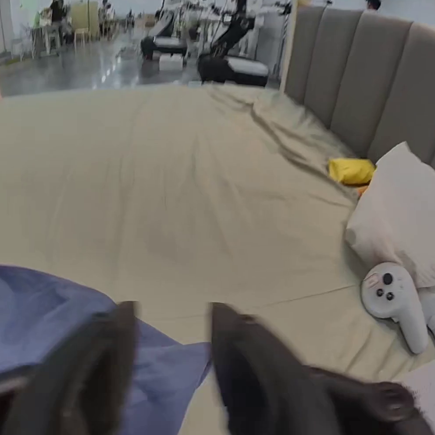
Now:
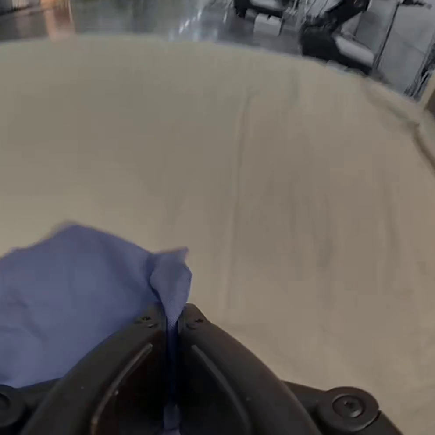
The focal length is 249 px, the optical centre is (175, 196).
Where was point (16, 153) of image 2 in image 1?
out of view
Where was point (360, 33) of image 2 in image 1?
[260, 49]
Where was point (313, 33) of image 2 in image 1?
[207, 60]
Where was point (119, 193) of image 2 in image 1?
[15, 184]
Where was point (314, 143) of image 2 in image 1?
[143, 136]
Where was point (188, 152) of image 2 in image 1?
[55, 158]
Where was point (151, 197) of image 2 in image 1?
[31, 183]
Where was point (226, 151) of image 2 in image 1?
[78, 153]
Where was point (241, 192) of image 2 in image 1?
[82, 171]
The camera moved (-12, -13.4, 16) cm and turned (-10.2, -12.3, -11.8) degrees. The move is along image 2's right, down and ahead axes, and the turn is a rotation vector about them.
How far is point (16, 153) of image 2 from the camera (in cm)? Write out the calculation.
Match in image 1: out of view, so can't triangulate
Depth by eye ≈ 28.6 cm
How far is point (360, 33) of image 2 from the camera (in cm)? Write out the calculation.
Match in image 1: (260, 49)
Lens distortion: too large to triangulate
Depth by eye ≈ 224.4 cm
